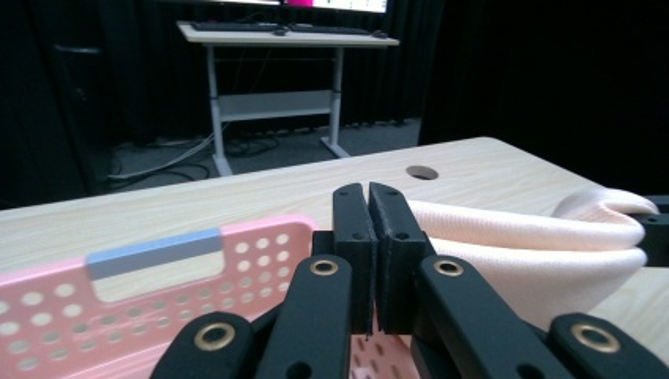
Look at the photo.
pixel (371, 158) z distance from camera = 56.2 cm
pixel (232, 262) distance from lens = 24.7 cm
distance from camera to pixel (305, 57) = 215.6 cm
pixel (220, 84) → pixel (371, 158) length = 175.1 cm
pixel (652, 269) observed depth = 36.7 cm
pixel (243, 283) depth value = 25.8 cm
